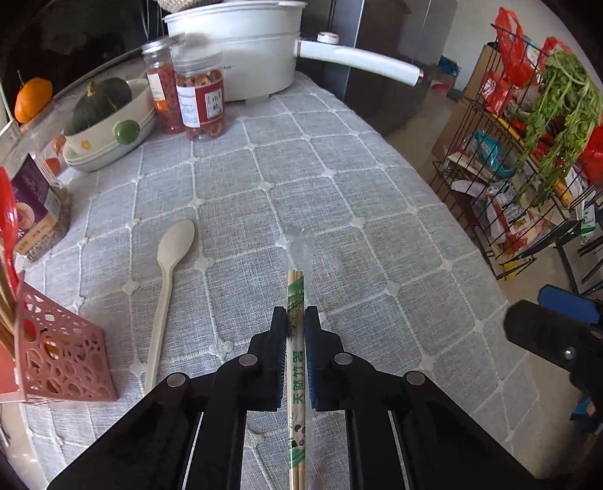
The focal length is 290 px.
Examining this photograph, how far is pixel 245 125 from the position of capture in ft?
0.951

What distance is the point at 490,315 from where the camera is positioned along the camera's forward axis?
175 millimetres

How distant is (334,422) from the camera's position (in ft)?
0.422

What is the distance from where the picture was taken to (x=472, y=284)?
19.3cm

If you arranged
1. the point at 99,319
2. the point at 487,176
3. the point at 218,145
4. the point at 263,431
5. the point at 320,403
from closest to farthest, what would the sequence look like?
the point at 320,403 → the point at 263,431 → the point at 99,319 → the point at 218,145 → the point at 487,176

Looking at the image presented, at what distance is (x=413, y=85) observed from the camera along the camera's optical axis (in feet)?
0.965

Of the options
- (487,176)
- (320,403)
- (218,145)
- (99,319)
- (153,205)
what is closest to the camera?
(320,403)

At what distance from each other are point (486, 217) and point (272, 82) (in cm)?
46.1

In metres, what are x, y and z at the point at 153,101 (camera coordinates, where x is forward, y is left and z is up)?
(0.238, 0.207, 0.206)

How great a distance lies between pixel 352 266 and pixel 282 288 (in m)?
0.062

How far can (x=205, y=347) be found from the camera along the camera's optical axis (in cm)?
14.9

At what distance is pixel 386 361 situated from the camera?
6.09 inches

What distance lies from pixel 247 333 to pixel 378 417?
0.429 feet

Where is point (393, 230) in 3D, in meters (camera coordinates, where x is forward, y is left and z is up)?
(0.221, -0.092, 0.015)

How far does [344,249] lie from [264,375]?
153 millimetres

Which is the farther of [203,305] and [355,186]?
[355,186]

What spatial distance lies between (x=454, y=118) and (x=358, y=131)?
753 mm

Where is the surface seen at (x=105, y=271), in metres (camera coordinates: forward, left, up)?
(0.166, 0.188, -0.023)

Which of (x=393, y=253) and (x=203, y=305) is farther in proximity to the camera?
(x=393, y=253)

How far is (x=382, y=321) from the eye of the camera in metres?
0.172

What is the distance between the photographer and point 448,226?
0.756ft

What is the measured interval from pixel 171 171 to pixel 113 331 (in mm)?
187

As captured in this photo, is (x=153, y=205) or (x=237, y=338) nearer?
(x=237, y=338)
